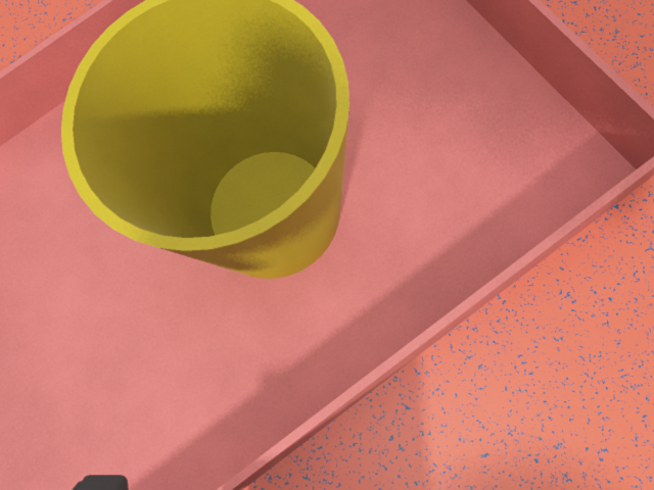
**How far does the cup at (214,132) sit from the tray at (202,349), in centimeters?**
~7.5 cm

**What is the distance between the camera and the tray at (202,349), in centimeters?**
Its depth is about 21.6 cm.

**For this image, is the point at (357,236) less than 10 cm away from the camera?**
no

